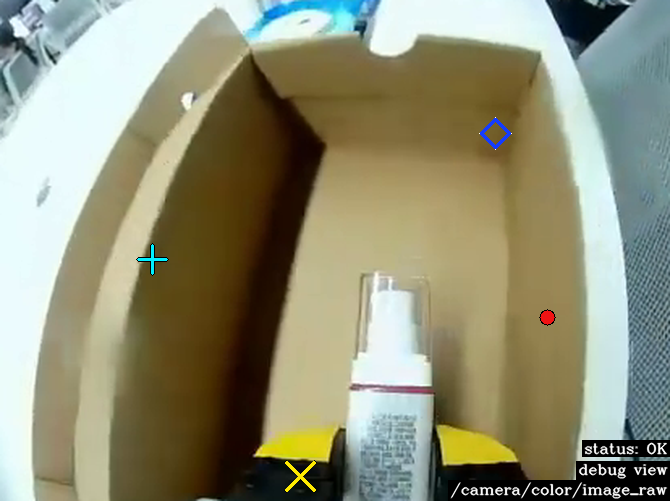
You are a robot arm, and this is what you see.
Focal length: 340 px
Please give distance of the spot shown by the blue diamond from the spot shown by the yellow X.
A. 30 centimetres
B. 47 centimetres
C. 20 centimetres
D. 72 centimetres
C
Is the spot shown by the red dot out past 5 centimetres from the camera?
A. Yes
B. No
A
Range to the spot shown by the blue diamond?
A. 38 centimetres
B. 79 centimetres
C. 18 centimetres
C
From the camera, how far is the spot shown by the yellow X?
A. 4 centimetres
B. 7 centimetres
B
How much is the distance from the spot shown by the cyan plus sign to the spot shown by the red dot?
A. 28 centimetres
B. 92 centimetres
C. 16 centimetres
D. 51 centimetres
C
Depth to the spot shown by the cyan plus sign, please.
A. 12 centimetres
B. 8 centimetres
A
